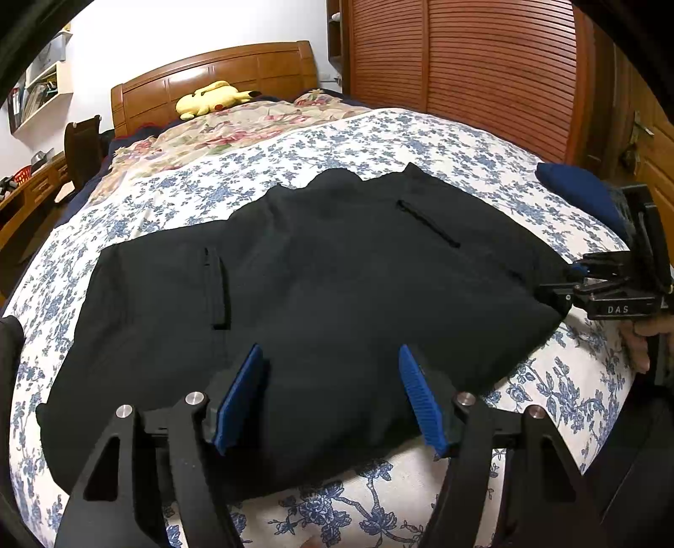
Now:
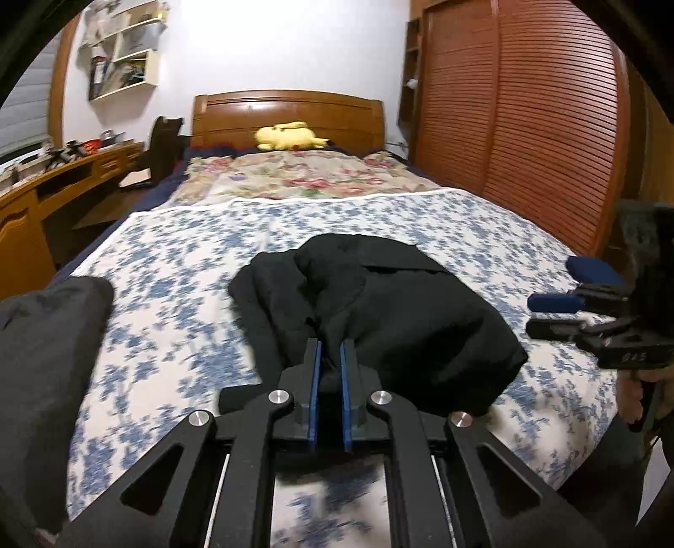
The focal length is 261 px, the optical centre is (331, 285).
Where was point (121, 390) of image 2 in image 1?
[23, 424]
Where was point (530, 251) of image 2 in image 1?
[488, 162]
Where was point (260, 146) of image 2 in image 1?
[182, 116]
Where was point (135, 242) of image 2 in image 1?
[48, 262]
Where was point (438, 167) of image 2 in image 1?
[375, 92]
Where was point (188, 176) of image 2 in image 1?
[111, 169]
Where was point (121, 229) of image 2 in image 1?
[41, 252]
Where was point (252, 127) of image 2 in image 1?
[173, 100]
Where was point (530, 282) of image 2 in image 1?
[491, 199]
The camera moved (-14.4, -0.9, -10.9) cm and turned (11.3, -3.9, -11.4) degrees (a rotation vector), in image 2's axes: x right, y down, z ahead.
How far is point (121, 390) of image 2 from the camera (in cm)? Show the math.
Match in image 1: (23, 424)
Lens distortion: too large to triangulate
Depth ≈ 18.9 cm
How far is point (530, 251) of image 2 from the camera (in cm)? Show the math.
Match in image 1: (488, 162)
Lens distortion: too large to triangulate
Depth ≈ 57.8 cm
